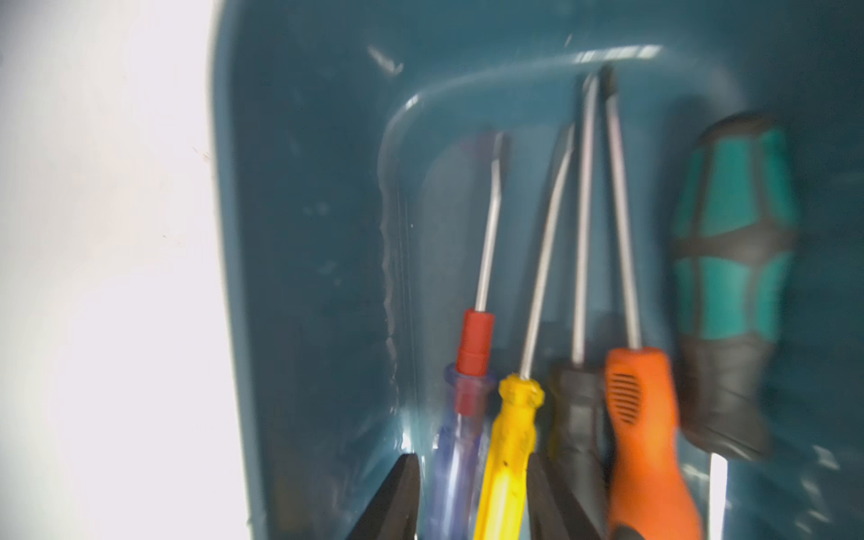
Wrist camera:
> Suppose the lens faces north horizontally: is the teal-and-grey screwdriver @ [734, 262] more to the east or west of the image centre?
east
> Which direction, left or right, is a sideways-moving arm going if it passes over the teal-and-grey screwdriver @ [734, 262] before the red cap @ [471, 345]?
left
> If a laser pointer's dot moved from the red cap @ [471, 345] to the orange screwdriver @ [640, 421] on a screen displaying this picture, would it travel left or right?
right
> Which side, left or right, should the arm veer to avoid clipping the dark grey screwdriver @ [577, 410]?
left
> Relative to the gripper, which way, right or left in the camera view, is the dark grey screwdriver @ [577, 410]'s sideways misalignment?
right
